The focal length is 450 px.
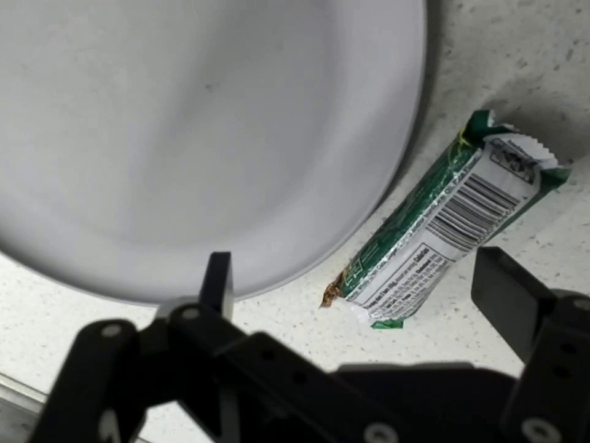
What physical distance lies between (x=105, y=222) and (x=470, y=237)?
0.619 feet

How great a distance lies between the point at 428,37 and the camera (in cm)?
18.4

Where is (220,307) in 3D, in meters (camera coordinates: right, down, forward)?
(-0.020, 0.023, 0.121)

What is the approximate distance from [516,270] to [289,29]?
4.87 inches

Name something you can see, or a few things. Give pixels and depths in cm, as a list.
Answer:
- green bar [440, 229]: 20.3 cm

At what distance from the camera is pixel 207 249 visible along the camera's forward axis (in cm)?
24.8

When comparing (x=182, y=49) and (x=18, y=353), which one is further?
(x=18, y=353)

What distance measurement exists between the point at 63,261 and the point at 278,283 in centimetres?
12.8

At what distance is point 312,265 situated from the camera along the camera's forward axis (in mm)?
232

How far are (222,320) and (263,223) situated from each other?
0.13 metres

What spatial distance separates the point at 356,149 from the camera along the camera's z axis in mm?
203

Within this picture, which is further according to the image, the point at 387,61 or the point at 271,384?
the point at 387,61

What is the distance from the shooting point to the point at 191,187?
0.750 feet

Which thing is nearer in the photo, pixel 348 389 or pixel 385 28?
pixel 348 389

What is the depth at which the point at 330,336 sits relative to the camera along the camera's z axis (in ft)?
0.93

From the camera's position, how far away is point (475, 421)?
0.08m

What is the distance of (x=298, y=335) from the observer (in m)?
0.29

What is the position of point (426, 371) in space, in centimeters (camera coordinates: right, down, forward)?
(2.7, 3.1, 9.5)
